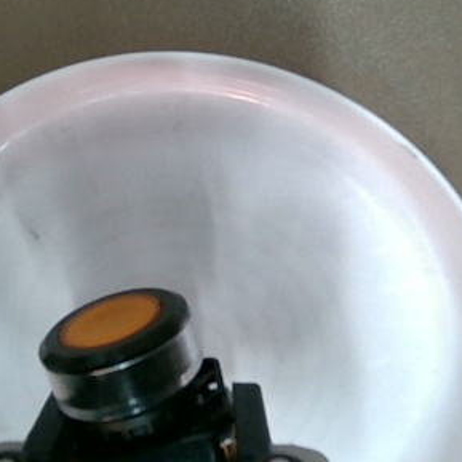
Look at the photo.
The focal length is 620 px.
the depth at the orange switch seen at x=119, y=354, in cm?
About 12.6 cm from the camera.
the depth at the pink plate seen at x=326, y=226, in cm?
About 17.6 cm from the camera.
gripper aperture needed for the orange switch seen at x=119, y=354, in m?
Close to 0.032 m.
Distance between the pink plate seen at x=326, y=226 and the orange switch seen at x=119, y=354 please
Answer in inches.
My estimate is 3.0 in.
